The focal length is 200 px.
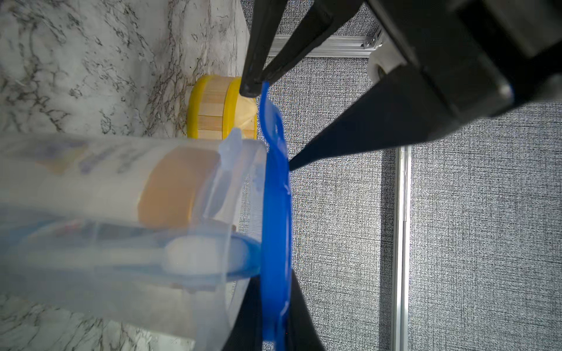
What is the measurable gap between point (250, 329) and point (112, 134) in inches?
7.11

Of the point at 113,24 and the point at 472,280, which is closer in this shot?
the point at 113,24

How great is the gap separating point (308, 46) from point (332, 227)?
579mm

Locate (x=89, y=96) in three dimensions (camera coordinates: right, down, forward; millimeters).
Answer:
(-136, -50, 145)

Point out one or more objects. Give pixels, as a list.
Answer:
- orange-capped white bottle [136, 187]
- blue-white folding toothbrush [195, 253]

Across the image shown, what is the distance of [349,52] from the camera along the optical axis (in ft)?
2.12

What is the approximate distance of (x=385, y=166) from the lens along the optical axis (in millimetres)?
620

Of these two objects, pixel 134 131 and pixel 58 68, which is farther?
pixel 134 131

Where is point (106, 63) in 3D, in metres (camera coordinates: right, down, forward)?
(-0.133, -0.079, 0.156)

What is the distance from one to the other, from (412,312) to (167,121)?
0.75 m

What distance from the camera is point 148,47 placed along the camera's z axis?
198 millimetres

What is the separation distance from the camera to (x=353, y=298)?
0.58 meters

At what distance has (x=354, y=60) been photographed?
67.6 centimetres

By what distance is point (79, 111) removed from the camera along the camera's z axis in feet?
0.46

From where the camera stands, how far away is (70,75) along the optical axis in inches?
5.22

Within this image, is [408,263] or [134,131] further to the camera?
[408,263]

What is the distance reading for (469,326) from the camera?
0.54 metres

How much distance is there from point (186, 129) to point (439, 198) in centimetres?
70.2
